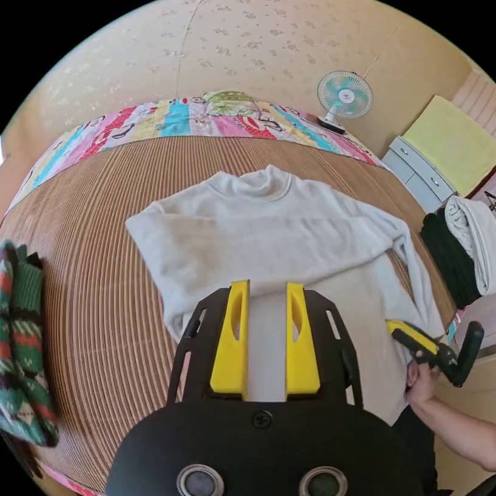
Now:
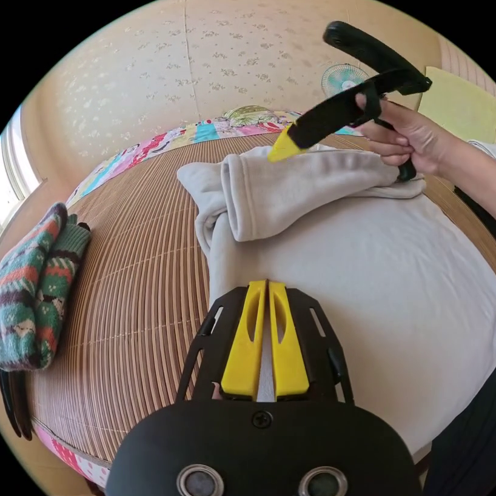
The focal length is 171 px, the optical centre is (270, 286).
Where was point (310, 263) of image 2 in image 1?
[270, 368]
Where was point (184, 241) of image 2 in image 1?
[154, 333]
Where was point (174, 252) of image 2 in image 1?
[147, 346]
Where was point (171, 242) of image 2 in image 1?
[140, 331]
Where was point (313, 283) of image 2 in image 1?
[270, 385]
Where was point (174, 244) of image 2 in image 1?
[144, 335]
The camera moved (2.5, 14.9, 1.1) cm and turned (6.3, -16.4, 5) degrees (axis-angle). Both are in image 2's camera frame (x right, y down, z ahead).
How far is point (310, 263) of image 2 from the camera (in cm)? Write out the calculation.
Match in image 1: (270, 368)
Lens distortion: small
Without the rotation = (270, 368) rotated by (-6.3, 16.4, -5) degrees = (331, 395)
Parallax in y = 395 - 263 = 132 px
Pixels from centre = 395 - 286 = 109 px
Depth = (focal length × move down - pixels from centre × move ahead) / parallax = (171 × 14.9 - 109 × 1.1) / 132 = (2547.9 - 119.9) / 132 = 2428 / 132 = 18.4 cm
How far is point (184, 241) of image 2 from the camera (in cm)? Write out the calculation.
Match in image 1: (154, 333)
Lens distortion: too large to triangulate
Depth by eye ≈ 19.8 cm
